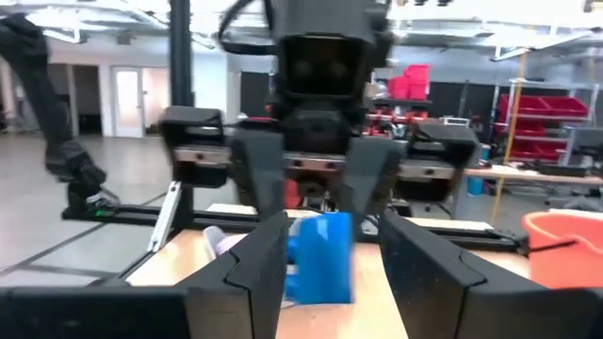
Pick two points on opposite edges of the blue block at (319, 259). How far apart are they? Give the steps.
Physical size ≈ 3.1 cm
Opposite edges: (319, 216), (319, 303)
Size in the image = 303 - 216 = 87 px
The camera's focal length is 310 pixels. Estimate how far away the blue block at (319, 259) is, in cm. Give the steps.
Distance from the camera = focal length × physical size / size in the image = 310 × 3.1 / 87 = 11.0 cm
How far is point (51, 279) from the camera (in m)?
1.826
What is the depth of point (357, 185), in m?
0.158
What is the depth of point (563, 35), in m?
4.068
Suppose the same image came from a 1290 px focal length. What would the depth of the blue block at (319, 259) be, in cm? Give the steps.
Distance from the camera = focal length × physical size / size in the image = 1290 × 3.1 / 87 = 46.0 cm
